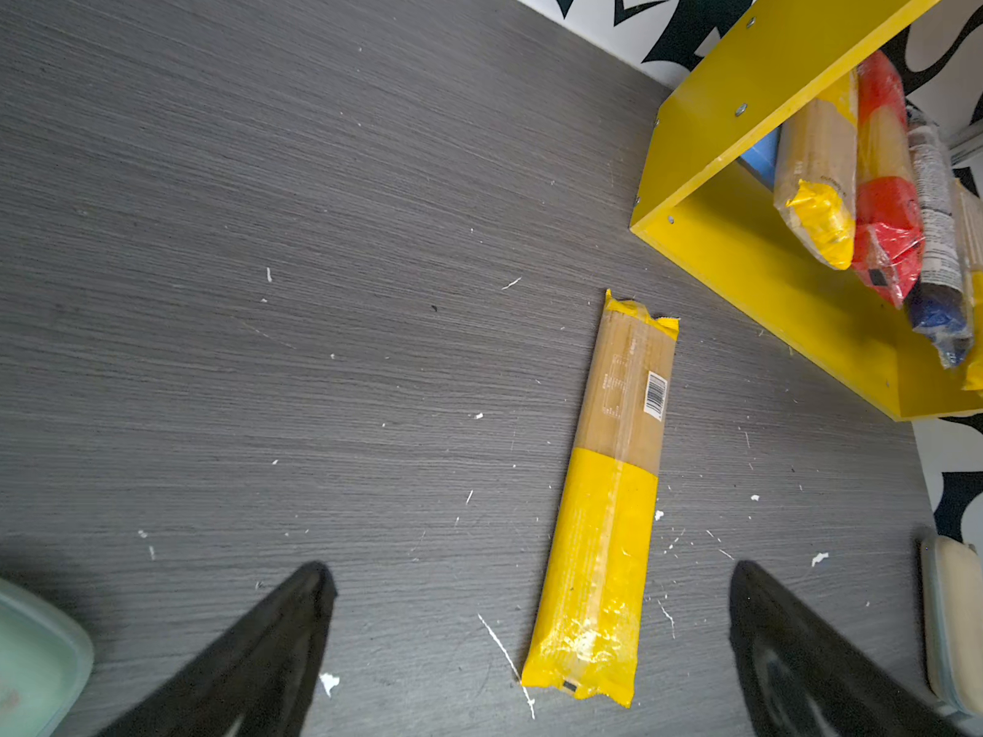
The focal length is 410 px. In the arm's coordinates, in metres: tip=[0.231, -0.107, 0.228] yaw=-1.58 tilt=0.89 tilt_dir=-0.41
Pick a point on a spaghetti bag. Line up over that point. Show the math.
Spaghetti bag: at (819, 134)
Spot straight below the gripper: (382, 534)
Error right in the picture ≈ 0.284 m
Error up in the picture ≈ 0.279 m
Picture right, in the arm's axes = (cos(yaw), sin(yaw)) = (cos(-1.58), sin(-1.58)) = (-0.009, -1.000)
Picture up, in the arm's axes = (-sin(yaw), cos(yaw)) = (1.000, -0.009)
Move = error right × picture right + error up × picture up = 0.284 × (-0.009, -1.000) + 0.279 × (1.000, -0.009) = (0.276, -0.287) m
Goal = tip + move = (0.231, -0.107) + (0.276, -0.287) = (0.507, -0.394) m
Length of the move = √(0.276² + (-0.287)²) = 0.398 m
Lined up already (within 0.02 m)? 0.398 ≥ 0.02, so no
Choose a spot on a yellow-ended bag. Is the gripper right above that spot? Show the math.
Yellow-ended bag: at (581, 658)
Spot straight below the gripper: (382, 534)
Error right in the picture ≈ 0.143 m
Error up in the picture ≈ -0.082 m
Picture right, in the arm's axes = (cos(yaw), sin(yaw)) = (cos(-1.58), sin(-1.58)) = (-0.009, -1.000)
Picture up, in the arm's axes = (-sin(yaw), cos(yaw)) = (1.000, -0.009)
Move = error right × picture right + error up × picture up = 0.143 × (-0.009, -1.000) + (-0.082) × (1.000, -0.009) = (-0.083, -0.142) m
Goal = tip + move = (0.231, -0.107) + (-0.083, -0.142) = (0.148, -0.249) m
Length of the move = √((-0.083)² + (-0.142)²) = 0.164 m
Lined up (within 0.02 m)? 0.164 ≥ 0.02, so no
